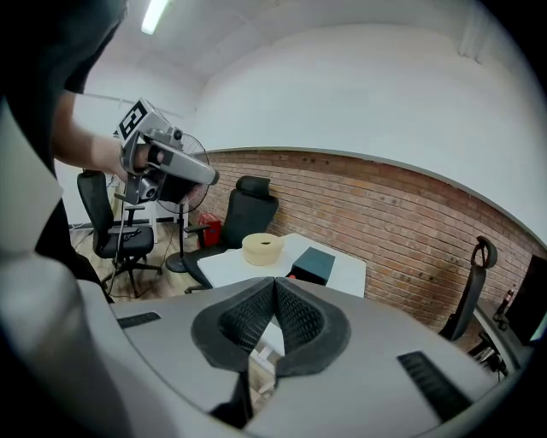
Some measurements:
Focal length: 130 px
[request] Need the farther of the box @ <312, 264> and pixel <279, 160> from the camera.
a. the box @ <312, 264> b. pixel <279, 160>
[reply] b. pixel <279, 160>
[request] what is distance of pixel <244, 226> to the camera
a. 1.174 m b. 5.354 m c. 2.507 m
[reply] a. 1.174 m
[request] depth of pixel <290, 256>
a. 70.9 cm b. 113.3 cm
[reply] a. 70.9 cm
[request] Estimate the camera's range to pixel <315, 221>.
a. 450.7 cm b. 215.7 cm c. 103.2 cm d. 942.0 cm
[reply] c. 103.2 cm
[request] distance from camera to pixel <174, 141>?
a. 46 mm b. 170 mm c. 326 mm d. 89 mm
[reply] b. 170 mm
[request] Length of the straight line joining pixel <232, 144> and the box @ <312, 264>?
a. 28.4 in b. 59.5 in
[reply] b. 59.5 in
